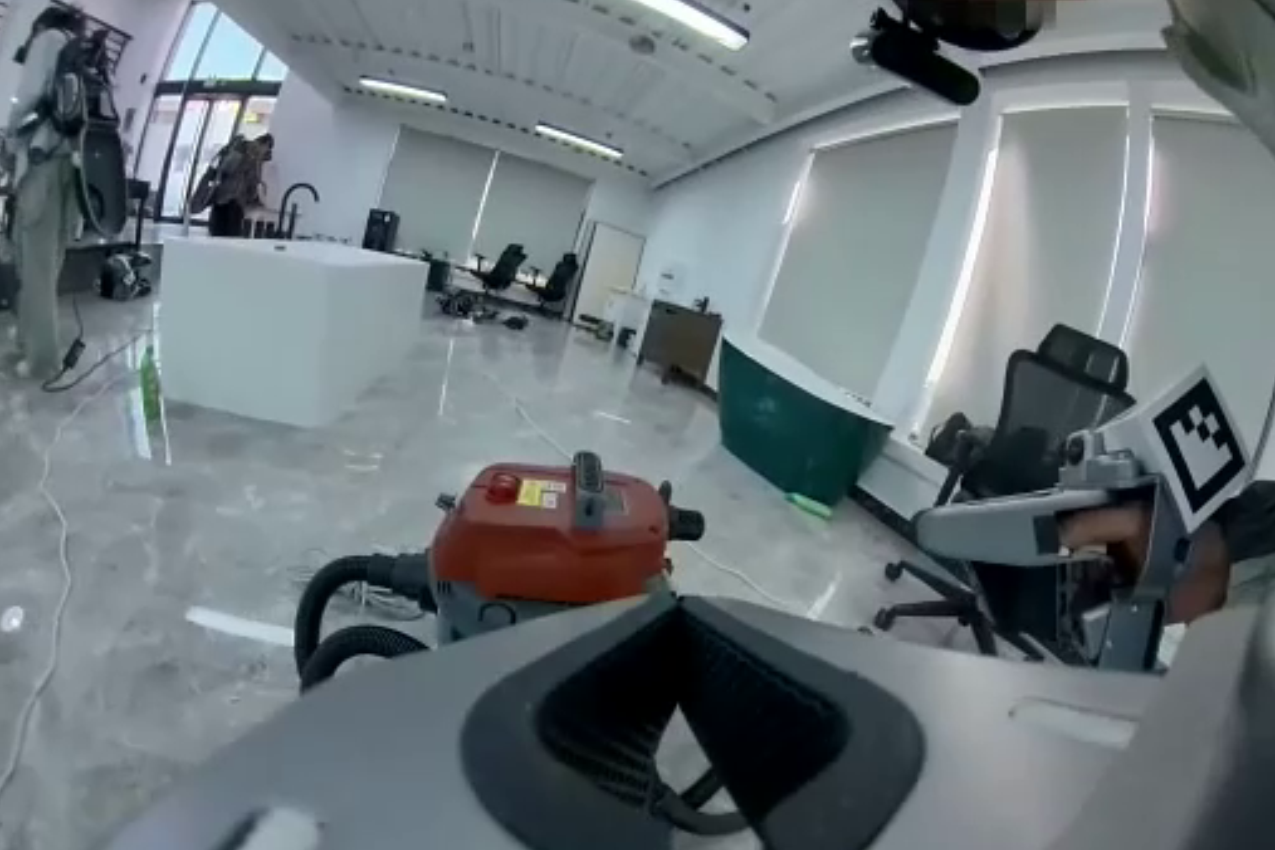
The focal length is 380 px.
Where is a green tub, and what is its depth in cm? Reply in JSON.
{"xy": [803, 438], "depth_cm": 180.7}
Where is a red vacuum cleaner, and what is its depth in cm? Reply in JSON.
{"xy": [549, 529], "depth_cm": 39.0}
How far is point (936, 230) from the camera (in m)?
1.867
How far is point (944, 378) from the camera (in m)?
1.934
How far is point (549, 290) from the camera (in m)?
5.946
